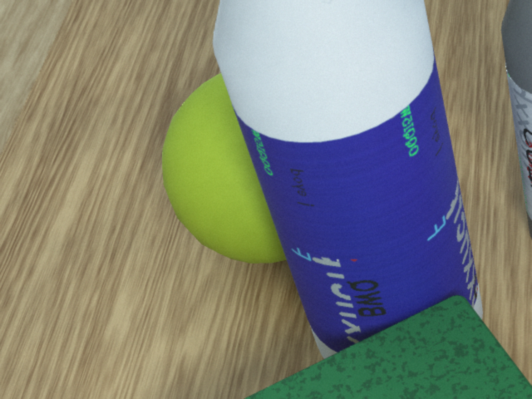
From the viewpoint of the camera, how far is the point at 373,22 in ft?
1.081

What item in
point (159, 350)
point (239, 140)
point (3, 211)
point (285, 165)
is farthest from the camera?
point (3, 211)

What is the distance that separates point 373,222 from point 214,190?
0.088 m

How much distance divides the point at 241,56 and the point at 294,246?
0.078 metres

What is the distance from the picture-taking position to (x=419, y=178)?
366 millimetres

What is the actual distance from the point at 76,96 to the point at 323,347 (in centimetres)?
22.8

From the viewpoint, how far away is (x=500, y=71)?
21.01 inches

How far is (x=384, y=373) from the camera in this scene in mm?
383

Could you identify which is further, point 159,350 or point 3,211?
point 3,211

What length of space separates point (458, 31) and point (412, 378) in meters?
0.231

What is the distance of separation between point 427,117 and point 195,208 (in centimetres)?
12.0

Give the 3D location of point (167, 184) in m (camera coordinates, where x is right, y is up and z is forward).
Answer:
(-0.038, 0.006, 0.462)

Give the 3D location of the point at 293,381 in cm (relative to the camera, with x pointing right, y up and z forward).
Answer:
(0.9, -5.9, 39.0)

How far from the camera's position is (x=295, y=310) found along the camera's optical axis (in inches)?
18.29

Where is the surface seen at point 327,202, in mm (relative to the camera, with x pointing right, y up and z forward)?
(19, -1, 364)

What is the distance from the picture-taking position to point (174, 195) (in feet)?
1.500

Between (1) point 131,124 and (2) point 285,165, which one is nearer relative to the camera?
(2) point 285,165

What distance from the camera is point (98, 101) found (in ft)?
1.942

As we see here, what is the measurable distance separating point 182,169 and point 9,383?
0.113 m

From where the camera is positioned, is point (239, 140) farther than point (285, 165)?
Yes

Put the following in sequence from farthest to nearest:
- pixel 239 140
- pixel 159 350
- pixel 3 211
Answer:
pixel 3 211
pixel 159 350
pixel 239 140

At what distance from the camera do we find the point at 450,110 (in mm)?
523

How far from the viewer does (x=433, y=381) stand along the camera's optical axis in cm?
37.6
